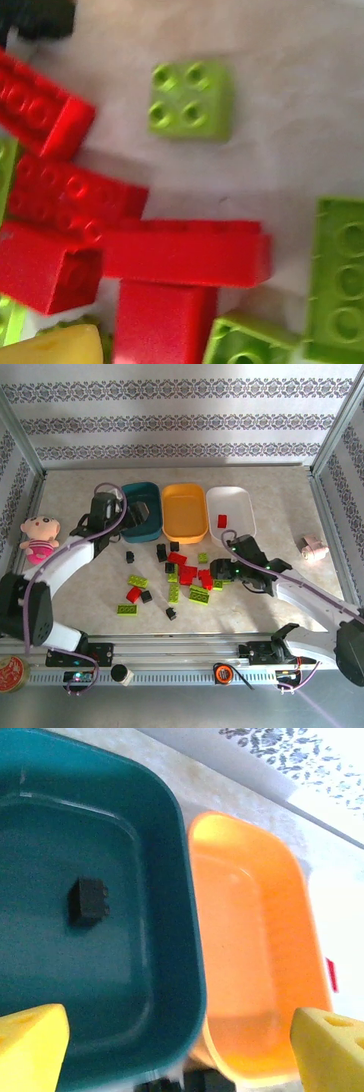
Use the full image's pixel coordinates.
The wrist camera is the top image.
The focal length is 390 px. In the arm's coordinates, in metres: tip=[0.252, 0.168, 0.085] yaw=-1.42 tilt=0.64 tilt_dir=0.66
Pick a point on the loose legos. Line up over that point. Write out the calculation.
Loose legos: at (184, 252)
Going straight down, the gripper lands at: (297, 297)
Error right in the image ≈ -0.035 m
Error up in the image ≈ 0.020 m
Image right, in the arm's axes = (cos(yaw), sin(yaw)) = (cos(-1.42), sin(-1.42)) = (0.150, -0.989)
Image up, in the arm's axes = (-sin(yaw), cos(yaw)) = (0.989, 0.150)
Move = error right × image right + error up × image up = -0.035 × (0.150, -0.989) + 0.020 × (0.989, 0.150) = (0.015, 0.038) m
Goal = tip + move = (0.252, 0.168) + (0.015, 0.038) = (0.267, 0.206) m
Distance to move = √(0.015² + 0.038²) = 0.041 m
Already lined up (within 0.02 m)? 0.041 ≥ 0.02, so no
